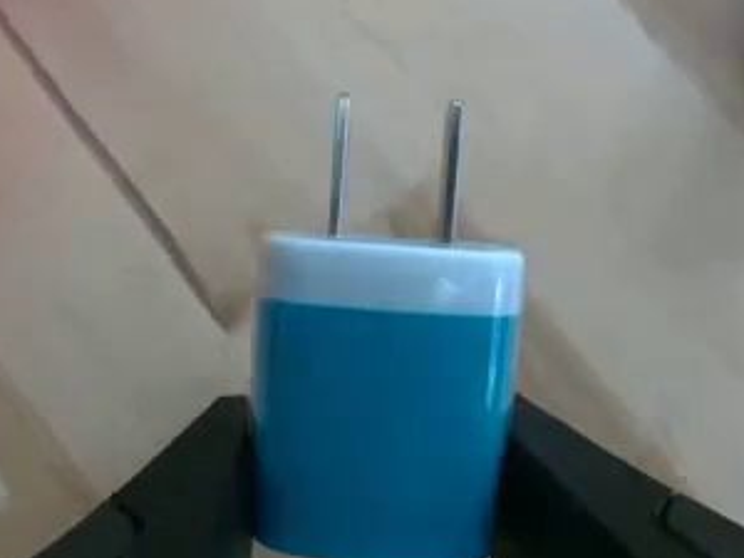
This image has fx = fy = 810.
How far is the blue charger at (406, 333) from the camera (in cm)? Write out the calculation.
Actual span ≈ 2.9 cm
Edges: (260, 322), (517, 342)
Span in pixels = √((517 − 260)² + (342 − 322)²) = 258 px
Distance = focal length × actual span / span in pixels = 810 × 2.9 / 258 = 9.1 cm
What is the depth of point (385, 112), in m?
0.147
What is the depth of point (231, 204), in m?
0.140
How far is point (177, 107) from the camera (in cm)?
14.2
